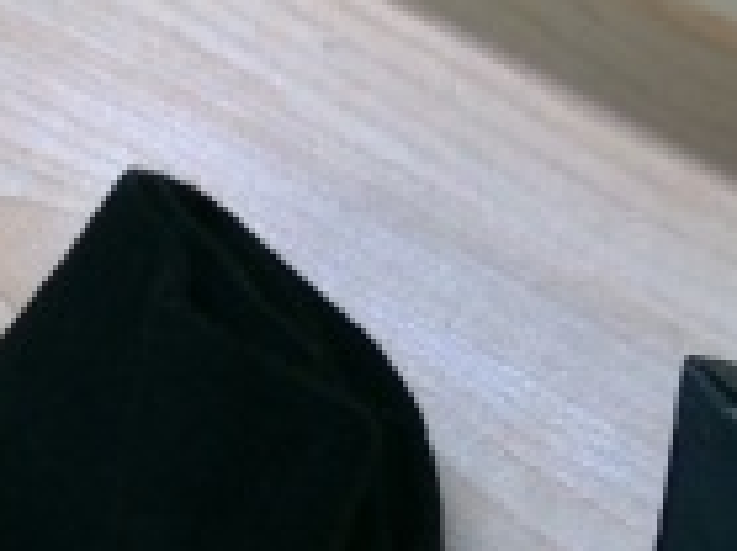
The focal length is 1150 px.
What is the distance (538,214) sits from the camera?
190mm

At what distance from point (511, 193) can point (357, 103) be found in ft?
0.102

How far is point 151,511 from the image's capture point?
17.3 cm

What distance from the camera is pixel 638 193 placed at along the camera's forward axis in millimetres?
189

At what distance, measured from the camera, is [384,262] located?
0.626 ft

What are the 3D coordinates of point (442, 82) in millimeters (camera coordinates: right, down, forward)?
(12, -32, 201)

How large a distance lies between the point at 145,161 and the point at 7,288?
3.3 centimetres

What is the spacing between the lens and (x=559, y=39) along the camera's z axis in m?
0.201

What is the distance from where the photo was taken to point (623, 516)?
0.172 m

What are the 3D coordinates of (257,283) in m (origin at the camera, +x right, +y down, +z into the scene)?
(-0.018, 0.001, 0.183)

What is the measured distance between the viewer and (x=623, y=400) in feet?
0.585

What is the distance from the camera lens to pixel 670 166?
190 mm

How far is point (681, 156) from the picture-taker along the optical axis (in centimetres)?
19.1

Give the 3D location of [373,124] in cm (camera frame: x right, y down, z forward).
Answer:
(0.0, -2.5, 20.0)

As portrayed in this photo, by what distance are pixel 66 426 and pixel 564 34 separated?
0.105 m

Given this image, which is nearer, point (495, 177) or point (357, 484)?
point (357, 484)

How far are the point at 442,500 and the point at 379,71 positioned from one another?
75mm

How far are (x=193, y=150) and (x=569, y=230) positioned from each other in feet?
0.215
